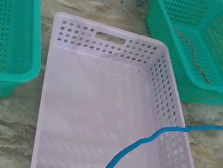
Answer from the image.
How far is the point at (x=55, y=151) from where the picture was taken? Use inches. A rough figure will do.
16
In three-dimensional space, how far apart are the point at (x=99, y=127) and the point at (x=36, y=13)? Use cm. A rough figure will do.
23
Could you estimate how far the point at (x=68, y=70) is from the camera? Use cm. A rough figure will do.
53
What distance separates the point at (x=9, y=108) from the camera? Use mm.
426
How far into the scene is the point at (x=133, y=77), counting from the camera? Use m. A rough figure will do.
0.59
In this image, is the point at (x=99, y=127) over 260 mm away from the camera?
Yes.
